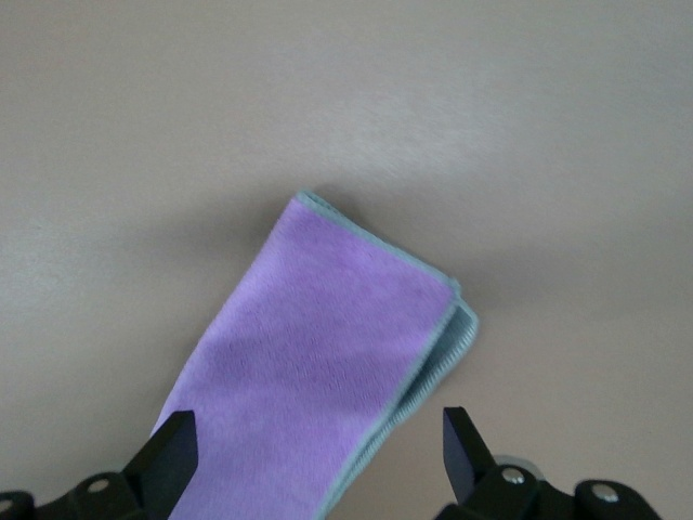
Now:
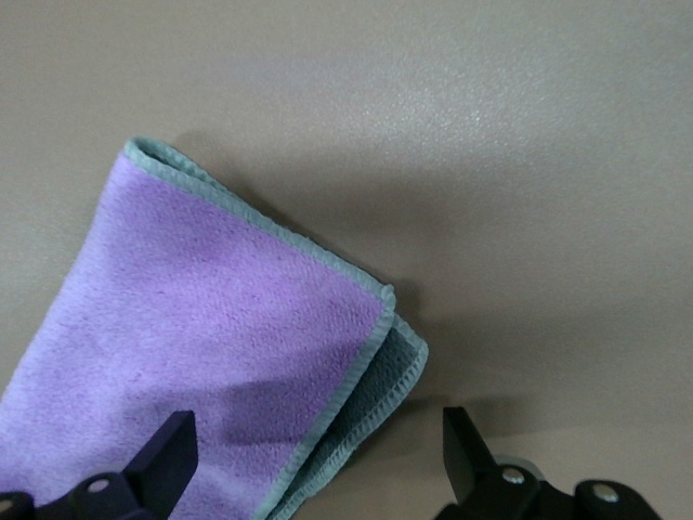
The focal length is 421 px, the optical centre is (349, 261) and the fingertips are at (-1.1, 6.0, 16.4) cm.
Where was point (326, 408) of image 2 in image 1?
[417, 358]
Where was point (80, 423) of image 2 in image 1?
[242, 381]
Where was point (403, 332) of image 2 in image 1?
[464, 308]
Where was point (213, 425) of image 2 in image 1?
[338, 376]
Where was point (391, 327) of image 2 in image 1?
[457, 305]
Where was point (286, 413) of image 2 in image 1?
[389, 364]
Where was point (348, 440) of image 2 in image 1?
[433, 378]
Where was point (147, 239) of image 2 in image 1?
[307, 253]
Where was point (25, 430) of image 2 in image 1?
[202, 387]
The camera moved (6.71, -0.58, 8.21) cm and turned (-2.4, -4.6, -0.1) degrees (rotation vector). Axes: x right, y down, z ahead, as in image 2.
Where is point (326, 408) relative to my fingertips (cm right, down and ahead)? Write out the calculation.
Match in image 1: (417, 358)
Lens distortion: small
Without the rotation = (417, 358) rotated by (2.4, 4.6, 0.1) degrees = (451, 341)
Shift in x = 451 - 326 = 125 px
Pixels from centre = 451 - 349 = 102 px
Depth = (focal length * move right - pixels from centre * move ahead) / shift = (421 * 6.71 - 102 * 8.21) / 125 = (2824.91 - 837.42) / 125 = 1987.49 / 125 = 15.9 cm
Right of the camera = (x - centre x) * depth / focal length = (326 - 349) * 15.9 / 421 = -0.9 cm
Down from the camera = (y - centre y) * depth / focal length = (408 - 261) * 15.9 / 421 = 5.6 cm
Offset = (right, down, depth) - fingertips = (-0.9, 5.6, 15.9) - (-1.1, 6.0, 16.4) = (0.2, -0.4, -0.5) cm
Would the fingertips close on that exact spot? yes
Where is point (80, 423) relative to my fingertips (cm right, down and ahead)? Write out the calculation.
Match in image 1: (242, 381)
Lens distortion: small
Without the rotation = (242, 381) rotated by (2.4, 4.6, 0.1) degrees = (278, 360)
Shift in x = 278 - 80 = 198 px
Pixels from centre = 278 - 349 = -71 px
Depth = (focal length * move right - pixels from centre * move ahead) / shift = (421 * 6.71 - (-71) * 8.21) / 198 = (2824.91 - (-582.91)) / 198 = 3407.82 / 198 = 17.2 cm
Right of the camera = (x - centre x) * depth / focal length = (80 - 349) * 17.2 / 421 = -11.0 cm
Down from the camera = (y - centre y) * depth / focal length = (423 - 261) * 17.2 / 421 = 6.6 cm
Offset = (right, down, depth) - fingertips = (-11.0, 6.6, 17.2) - (-1.1, 6.0, 16.4) = (-9.9, 0.6, 0.8) cm
Would the fingertips close on that exact spot? no
